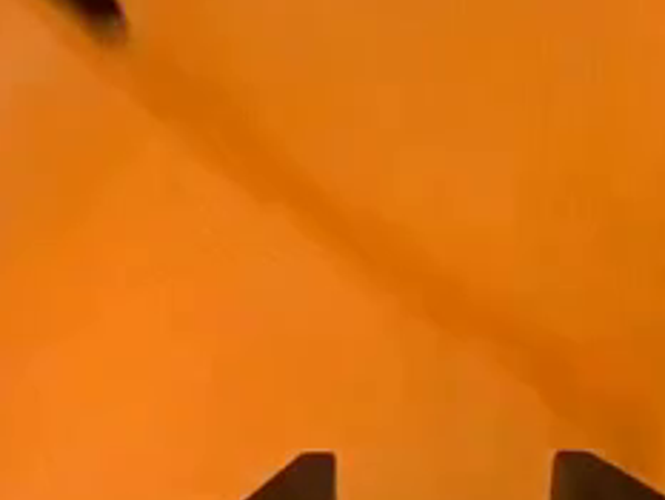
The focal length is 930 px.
Question: What's the depth to pixel (460, 384)?
Answer: Approximately 15.4 cm

Question: Distance of pixel (278, 435) from camera < 20 cm? Reply YES or NO.
Answer: YES

Question: From where this photo was taken, how far away is pixel (47, 450)?
Answer: Approximately 16.6 cm

Question: Depth to pixel (375, 184), please.
Answer: Approximately 16.4 cm

Question: If you stretched a string from pixel (47, 450) straight to pixel (375, 184), how long would it be?
Answer: Approximately 7.6 cm

Question: Depth reading at pixel (292, 230)?
Answer: Approximately 16.7 cm

Question: For this image, determine the depth of pixel (352, 235).
Answer: Approximately 16.4 cm

Question: the depth at pixel (603, 321)?
Answer: Approximately 15.1 cm

